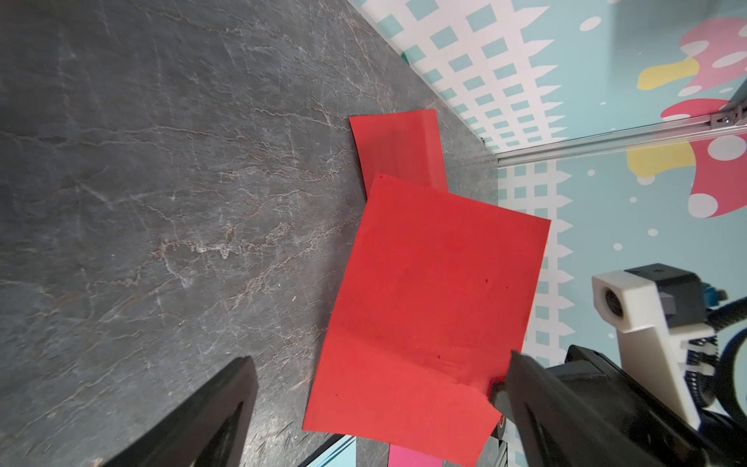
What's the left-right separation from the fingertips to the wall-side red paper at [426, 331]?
Right by 4.0 cm.
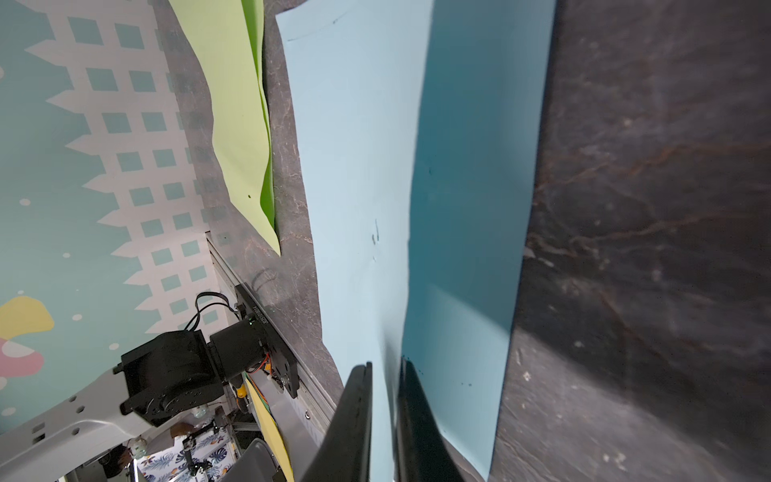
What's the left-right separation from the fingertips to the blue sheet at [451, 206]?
Right by 2.8 cm.
